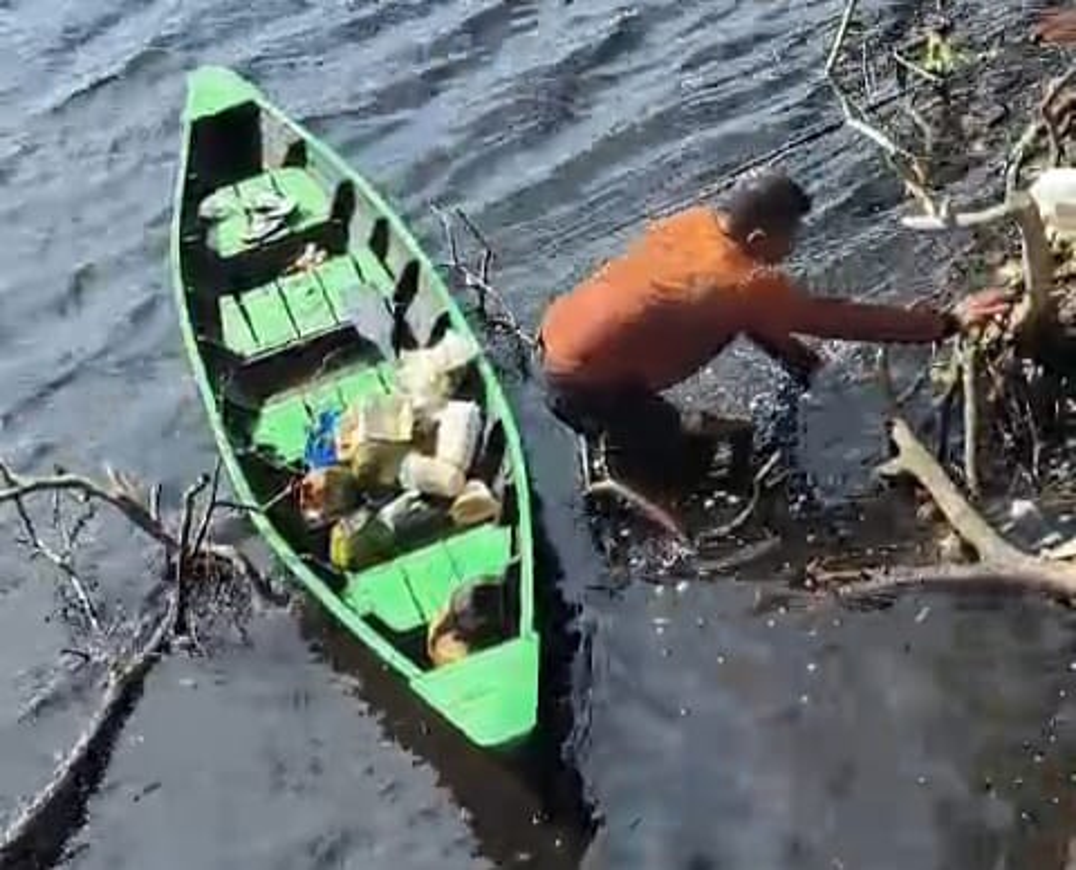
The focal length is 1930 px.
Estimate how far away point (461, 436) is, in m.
10.047
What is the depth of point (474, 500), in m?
9.742
